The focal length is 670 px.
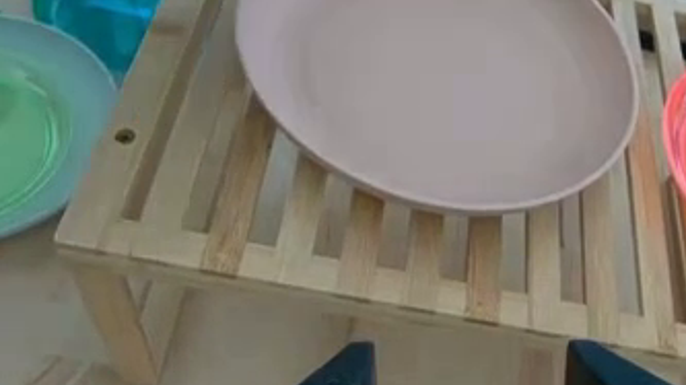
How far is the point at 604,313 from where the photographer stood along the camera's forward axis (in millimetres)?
277

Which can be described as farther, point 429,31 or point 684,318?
point 429,31

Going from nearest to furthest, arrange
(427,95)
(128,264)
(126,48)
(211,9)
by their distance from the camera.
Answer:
1. (128,264)
2. (427,95)
3. (211,9)
4. (126,48)

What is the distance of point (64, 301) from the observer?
1.403 feet

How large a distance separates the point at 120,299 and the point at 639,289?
234mm

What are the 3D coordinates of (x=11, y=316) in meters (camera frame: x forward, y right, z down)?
(0.418, -0.198, 0.076)

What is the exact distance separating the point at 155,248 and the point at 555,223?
0.172 meters

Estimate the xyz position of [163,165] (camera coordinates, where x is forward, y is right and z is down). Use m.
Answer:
(0.295, -0.075, -0.011)

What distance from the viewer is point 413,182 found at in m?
0.282

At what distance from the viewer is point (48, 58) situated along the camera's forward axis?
0.524 m

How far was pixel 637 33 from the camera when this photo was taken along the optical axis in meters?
0.389

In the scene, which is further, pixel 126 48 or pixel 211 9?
pixel 126 48

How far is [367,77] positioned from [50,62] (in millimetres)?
311

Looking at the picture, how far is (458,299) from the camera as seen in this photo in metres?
0.272

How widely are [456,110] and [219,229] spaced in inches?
4.68

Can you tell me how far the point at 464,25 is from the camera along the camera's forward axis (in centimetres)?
34.0

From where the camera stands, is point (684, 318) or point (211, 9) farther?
point (211, 9)

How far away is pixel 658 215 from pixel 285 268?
18.1 centimetres

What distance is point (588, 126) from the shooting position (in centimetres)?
30.3

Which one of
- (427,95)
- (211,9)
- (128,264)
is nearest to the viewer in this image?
(128,264)

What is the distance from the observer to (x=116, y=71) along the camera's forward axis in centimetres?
54.6

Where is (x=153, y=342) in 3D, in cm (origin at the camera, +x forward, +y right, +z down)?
(41.4, -11.4, 9.2)

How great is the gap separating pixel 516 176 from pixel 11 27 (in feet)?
1.350
